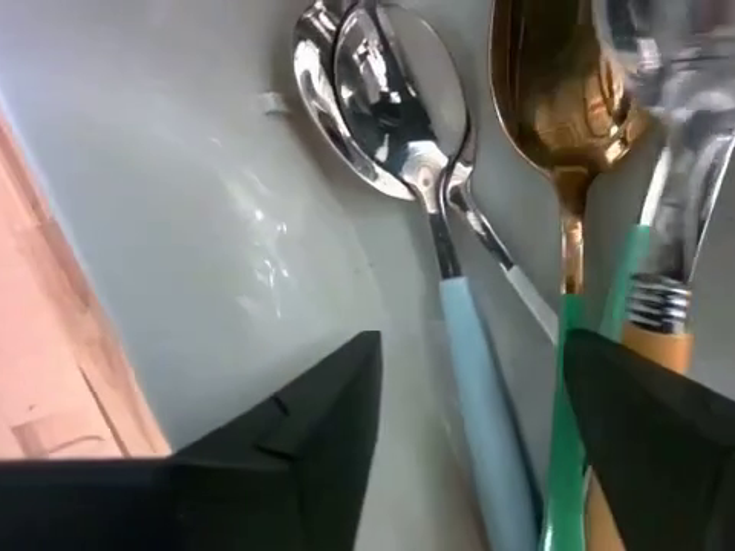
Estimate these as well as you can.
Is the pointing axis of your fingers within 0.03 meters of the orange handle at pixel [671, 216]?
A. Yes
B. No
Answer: B
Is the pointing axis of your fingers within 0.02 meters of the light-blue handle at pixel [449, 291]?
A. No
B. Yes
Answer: B
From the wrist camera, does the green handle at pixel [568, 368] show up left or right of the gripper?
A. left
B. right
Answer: B
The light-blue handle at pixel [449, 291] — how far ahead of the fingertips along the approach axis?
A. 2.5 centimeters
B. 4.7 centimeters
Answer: A
